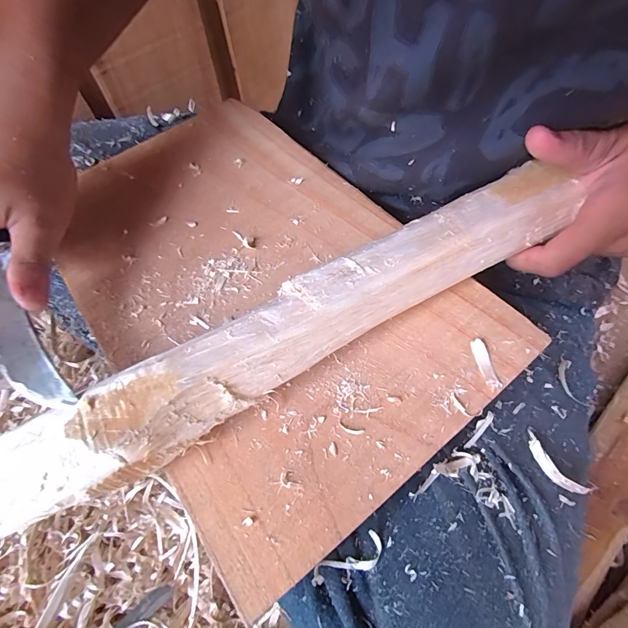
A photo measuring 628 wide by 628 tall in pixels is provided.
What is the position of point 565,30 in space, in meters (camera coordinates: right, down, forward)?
(0.112, -0.126, 0.170)

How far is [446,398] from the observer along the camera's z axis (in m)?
0.194

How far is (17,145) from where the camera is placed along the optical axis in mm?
199

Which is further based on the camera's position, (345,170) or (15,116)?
(345,170)

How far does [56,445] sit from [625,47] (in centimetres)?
30.7

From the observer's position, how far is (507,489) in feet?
0.616

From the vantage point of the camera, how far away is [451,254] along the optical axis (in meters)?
0.205

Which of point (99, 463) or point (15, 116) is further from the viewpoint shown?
point (15, 116)

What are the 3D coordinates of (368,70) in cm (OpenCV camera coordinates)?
(3.6, -16.0, 25.0)

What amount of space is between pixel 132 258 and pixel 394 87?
203 millimetres

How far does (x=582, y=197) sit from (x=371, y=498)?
201 millimetres

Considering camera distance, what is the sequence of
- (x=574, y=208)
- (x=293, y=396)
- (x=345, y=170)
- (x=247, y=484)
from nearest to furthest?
(x=247, y=484) → (x=293, y=396) → (x=574, y=208) → (x=345, y=170)

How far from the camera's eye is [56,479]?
0.153 metres

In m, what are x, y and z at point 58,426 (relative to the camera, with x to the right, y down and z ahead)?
(-0.114, 0.050, 0.163)

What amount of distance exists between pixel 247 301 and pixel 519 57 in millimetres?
189

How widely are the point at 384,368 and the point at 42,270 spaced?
7.69 inches

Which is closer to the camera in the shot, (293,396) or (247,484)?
(247,484)

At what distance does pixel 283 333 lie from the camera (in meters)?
0.184

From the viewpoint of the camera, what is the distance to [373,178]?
0.277 metres

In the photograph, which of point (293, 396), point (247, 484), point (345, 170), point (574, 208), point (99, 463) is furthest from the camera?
point (345, 170)

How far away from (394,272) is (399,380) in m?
0.058

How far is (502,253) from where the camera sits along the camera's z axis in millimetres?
216

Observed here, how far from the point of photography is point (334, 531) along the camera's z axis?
0.544ft
